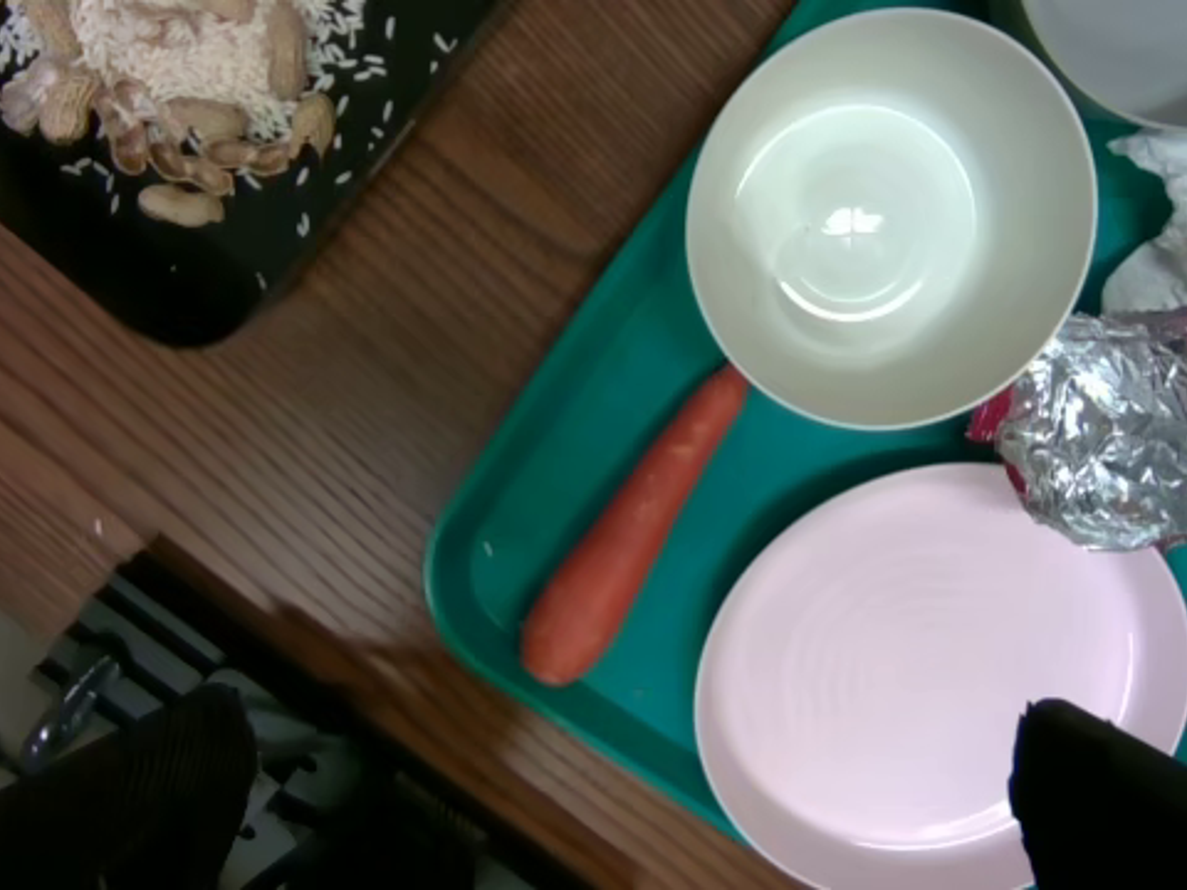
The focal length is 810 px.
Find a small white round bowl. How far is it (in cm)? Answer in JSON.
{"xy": [893, 208], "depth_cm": 27.3}
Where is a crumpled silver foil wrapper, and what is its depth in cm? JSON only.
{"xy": [1128, 431], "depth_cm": 25.1}
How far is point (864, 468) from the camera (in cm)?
29.7
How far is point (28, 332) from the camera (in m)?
0.29
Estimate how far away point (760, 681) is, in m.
0.31
